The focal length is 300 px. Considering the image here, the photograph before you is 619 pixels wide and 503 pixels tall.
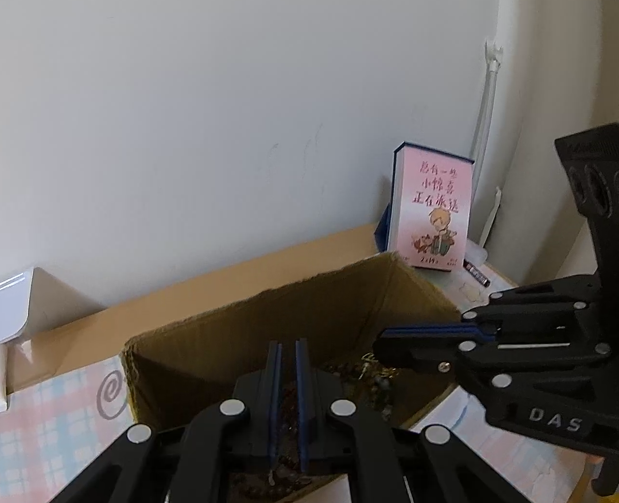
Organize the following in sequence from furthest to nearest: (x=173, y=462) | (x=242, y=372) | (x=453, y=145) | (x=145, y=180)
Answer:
1. (x=453, y=145)
2. (x=145, y=180)
3. (x=242, y=372)
4. (x=173, y=462)

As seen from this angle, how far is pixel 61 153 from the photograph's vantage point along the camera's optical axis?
189 millimetres

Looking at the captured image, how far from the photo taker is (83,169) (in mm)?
211

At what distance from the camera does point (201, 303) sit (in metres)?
0.304

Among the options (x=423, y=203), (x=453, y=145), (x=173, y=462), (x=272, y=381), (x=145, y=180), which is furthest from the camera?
(x=453, y=145)

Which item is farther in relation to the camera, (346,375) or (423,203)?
(423,203)

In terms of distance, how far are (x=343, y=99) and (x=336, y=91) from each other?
0.71 inches

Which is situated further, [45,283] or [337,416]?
[45,283]

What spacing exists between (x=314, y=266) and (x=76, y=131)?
0.310m

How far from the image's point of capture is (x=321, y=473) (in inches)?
2.45

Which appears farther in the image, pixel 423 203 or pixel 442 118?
pixel 442 118

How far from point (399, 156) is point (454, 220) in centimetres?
10.7

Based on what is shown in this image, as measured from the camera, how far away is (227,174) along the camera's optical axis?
31.2cm

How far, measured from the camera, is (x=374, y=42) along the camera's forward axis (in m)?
0.320

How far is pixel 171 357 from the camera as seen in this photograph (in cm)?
13.5

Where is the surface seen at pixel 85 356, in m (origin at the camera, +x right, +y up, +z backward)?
(-0.223, -0.099, -0.221)

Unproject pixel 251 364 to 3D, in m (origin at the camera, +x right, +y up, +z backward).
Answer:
(-0.037, -0.073, -0.180)

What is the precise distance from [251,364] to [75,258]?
228mm

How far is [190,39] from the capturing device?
210 mm

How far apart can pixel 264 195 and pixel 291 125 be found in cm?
9.1

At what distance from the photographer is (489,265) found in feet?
1.415

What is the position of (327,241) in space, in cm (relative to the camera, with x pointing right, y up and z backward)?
(2.6, 1.4, -42.9)

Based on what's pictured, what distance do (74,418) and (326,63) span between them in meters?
0.450
